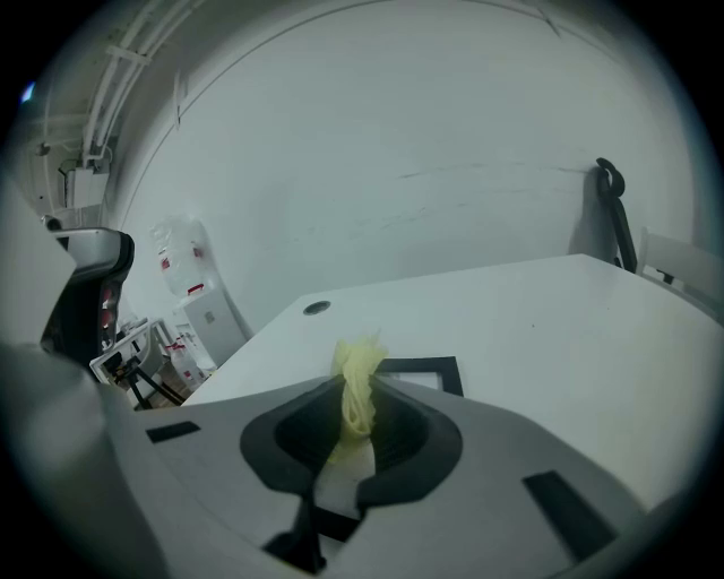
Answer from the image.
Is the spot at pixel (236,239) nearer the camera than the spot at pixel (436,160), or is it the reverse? The spot at pixel (436,160) is closer.
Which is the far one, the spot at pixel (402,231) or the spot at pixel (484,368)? That's the spot at pixel (402,231).
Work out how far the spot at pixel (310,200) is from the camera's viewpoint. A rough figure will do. About 25 inches.
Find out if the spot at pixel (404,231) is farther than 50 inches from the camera no
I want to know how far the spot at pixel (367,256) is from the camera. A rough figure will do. Roughly 26 inches.
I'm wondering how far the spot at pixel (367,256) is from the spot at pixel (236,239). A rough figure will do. Around 27 inches, point to point.
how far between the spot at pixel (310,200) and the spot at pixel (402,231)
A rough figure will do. 15 inches or so.
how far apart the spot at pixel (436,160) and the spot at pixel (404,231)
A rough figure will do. Roughly 11 inches.
